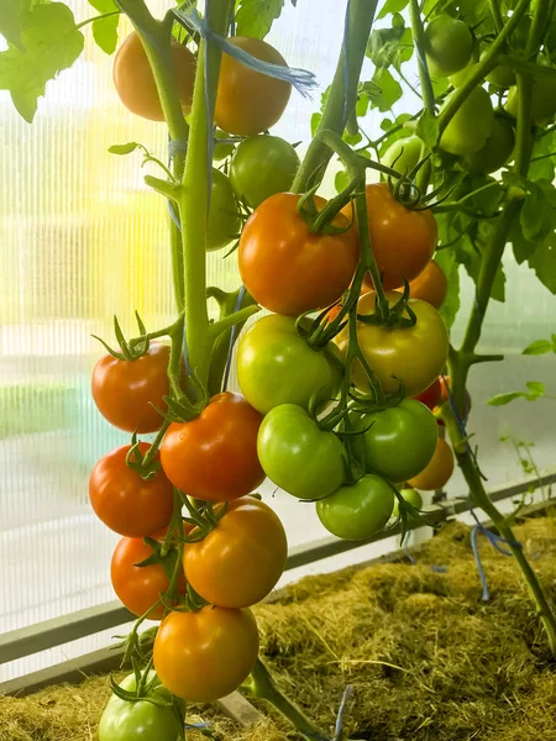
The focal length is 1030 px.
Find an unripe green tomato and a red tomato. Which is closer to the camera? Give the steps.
Unripe green tomato: pixel (262, 168), depth ≈ 68.6 cm
Red tomato: pixel (294, 258), depth ≈ 59.0 cm
Depths: 59.0 < 68.6
Closer to the camera: red tomato
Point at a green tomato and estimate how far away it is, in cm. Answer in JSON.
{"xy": [284, 366], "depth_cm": 60.0}
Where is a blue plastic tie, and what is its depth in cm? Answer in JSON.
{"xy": [246, 58], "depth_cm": 59.1}
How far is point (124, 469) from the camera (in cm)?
71.5
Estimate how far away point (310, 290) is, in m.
0.602
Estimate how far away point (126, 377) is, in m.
0.694
